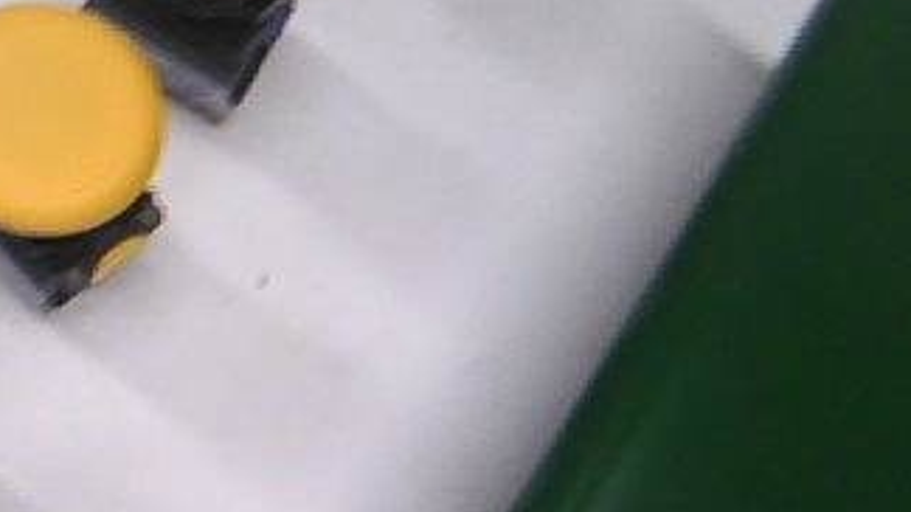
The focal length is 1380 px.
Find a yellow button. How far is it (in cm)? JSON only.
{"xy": [40, 99], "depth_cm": 21.8}
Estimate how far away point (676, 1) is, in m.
0.323
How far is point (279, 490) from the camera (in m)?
0.289
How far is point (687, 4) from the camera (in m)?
0.323
